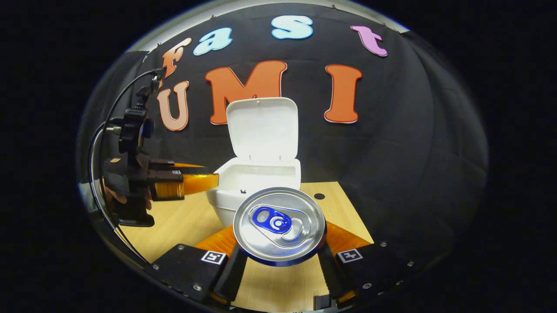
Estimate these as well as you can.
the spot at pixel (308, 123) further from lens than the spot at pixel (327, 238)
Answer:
yep
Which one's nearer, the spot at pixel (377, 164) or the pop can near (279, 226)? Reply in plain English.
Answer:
Comparing the spot at pixel (377, 164) and the pop can near (279, 226), the smaller distance from the camera belongs to the pop can near (279, 226).
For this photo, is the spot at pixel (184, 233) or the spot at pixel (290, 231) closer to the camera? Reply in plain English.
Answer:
Between the spot at pixel (184, 233) and the spot at pixel (290, 231), the lens is nearest to the spot at pixel (290, 231).
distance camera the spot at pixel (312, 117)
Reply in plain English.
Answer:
The camera sees the spot at pixel (312, 117) at a depth of 53 cm.
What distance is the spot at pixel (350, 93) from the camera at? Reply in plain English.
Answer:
The camera is separated from the spot at pixel (350, 93) by 45 cm.
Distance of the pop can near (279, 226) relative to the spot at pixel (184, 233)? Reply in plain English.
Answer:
A straight line from the spot at pixel (184, 233) to the pop can near (279, 226) would be 48 cm long.
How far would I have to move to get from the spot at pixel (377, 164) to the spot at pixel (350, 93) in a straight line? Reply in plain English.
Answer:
The real-world distance between the spot at pixel (377, 164) and the spot at pixel (350, 93) is approximately 39 cm.
